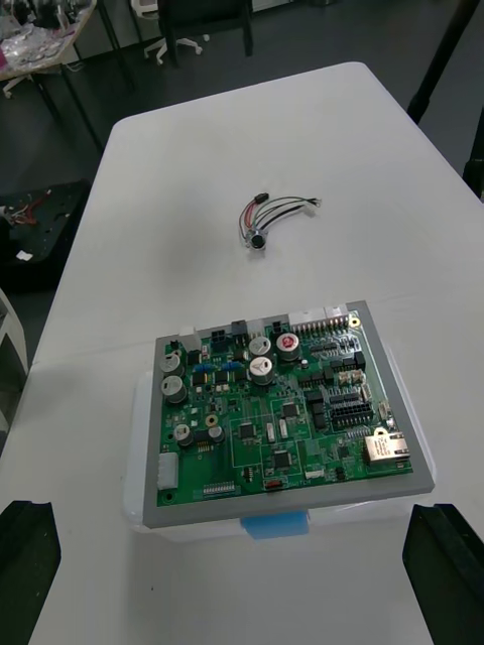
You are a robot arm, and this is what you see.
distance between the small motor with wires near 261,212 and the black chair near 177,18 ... 307 mm
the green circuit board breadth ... 170 mm
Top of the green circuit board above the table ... 162 mm
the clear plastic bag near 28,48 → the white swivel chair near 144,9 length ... 1698 mm
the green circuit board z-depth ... 297 mm
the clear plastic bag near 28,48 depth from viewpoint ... 2165 mm
